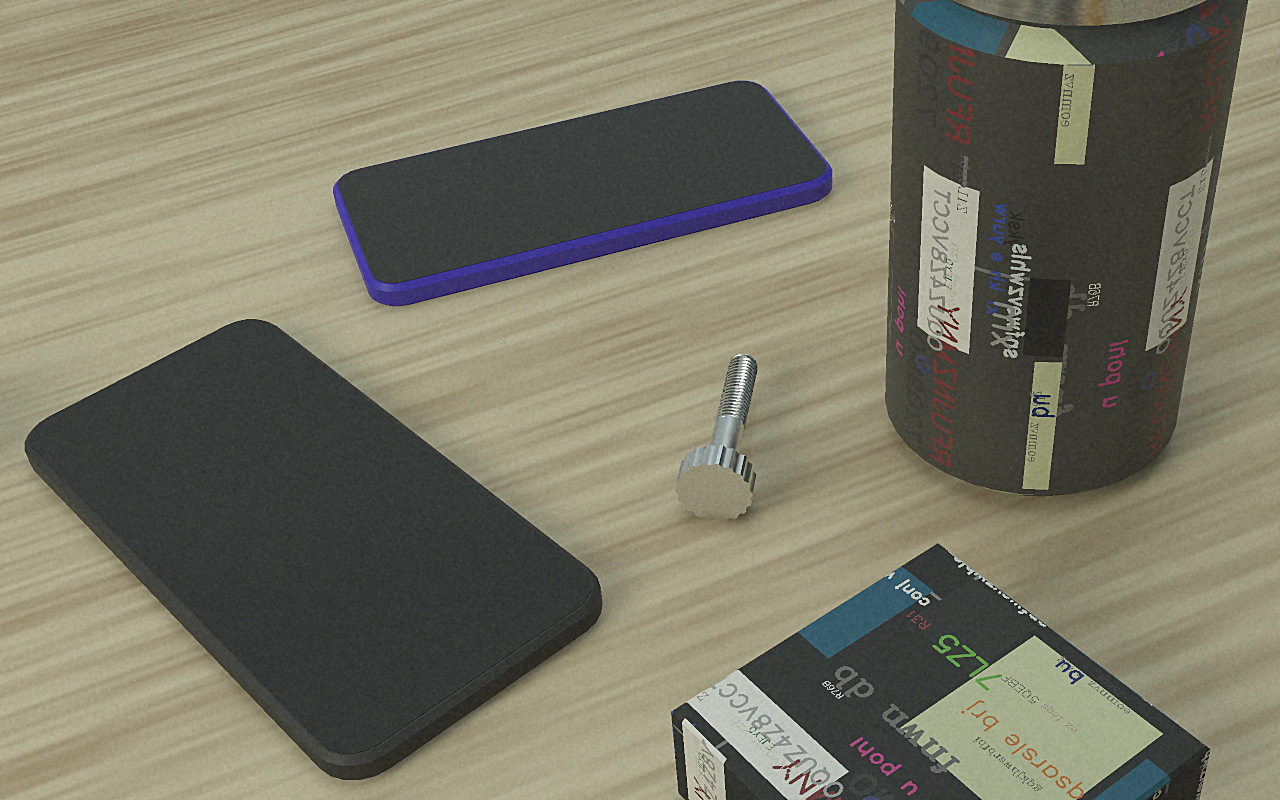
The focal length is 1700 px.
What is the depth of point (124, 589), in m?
0.417
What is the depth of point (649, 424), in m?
0.451
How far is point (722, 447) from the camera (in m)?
0.413
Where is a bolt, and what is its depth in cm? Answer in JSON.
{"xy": [719, 464], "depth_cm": 40.8}
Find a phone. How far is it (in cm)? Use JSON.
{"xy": [575, 191], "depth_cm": 52.6}
